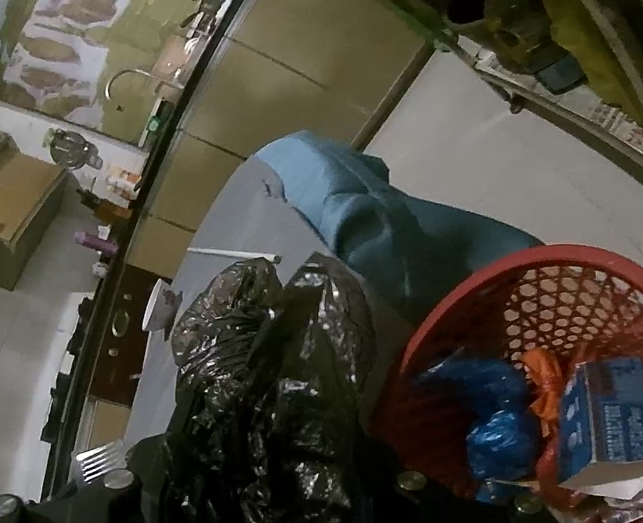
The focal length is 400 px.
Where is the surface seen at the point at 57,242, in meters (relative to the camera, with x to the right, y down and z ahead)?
(-1.478, -0.142, 1.898)

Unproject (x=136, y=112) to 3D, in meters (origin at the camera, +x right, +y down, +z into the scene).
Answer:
(-0.981, -0.846, 1.918)

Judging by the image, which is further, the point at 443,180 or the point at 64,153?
the point at 64,153

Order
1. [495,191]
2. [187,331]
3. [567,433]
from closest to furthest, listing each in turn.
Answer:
[187,331], [567,433], [495,191]

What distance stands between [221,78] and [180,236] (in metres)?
0.720

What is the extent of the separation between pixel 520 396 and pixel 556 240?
660 mm

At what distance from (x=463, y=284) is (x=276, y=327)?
7.77 inches

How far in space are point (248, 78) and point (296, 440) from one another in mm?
1516

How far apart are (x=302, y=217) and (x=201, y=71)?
124.3 centimetres

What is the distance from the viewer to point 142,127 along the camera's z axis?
198.0cm

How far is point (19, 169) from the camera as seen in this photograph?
5.530ft

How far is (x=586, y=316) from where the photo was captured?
235 mm

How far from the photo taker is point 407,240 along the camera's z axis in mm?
343

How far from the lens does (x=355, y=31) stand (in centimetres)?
133.9

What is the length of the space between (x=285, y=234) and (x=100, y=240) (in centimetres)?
158.6

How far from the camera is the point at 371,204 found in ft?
1.141

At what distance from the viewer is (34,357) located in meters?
1.360

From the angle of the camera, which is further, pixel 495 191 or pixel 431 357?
pixel 495 191

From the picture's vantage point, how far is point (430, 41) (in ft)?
4.562

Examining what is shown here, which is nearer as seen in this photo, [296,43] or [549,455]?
[549,455]

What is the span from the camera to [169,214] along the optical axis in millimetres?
1682

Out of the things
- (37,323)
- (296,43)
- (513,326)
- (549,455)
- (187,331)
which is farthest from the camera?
(37,323)

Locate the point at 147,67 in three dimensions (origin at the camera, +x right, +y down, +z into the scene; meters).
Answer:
(-0.867, -1.052, 1.781)
